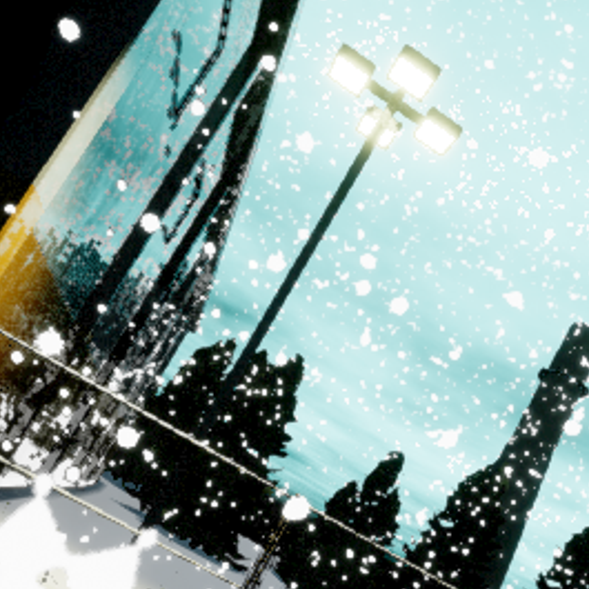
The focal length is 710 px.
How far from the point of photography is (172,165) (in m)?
22.0

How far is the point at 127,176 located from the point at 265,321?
25.3 feet

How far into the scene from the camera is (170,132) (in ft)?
64.2

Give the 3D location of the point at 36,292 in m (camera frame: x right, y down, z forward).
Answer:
(-5.40, 0.10, 15.57)

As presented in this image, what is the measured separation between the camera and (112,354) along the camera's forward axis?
30.1 m

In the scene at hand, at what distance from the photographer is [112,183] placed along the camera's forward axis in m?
16.8

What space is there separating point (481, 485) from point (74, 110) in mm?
37331

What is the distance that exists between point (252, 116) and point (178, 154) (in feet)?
19.0

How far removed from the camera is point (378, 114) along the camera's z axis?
13700 mm

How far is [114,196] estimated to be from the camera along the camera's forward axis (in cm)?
1761

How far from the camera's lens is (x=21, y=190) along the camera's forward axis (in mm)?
10852

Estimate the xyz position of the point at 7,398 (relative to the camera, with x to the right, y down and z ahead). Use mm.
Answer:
(-7104, 2708, 17847)

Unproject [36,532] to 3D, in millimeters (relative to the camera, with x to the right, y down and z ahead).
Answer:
(-126, 117, 335)

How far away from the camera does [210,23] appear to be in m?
18.4

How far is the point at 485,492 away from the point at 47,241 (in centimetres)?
3498

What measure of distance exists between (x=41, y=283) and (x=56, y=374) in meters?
5.09

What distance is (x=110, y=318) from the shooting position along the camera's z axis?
84.1ft
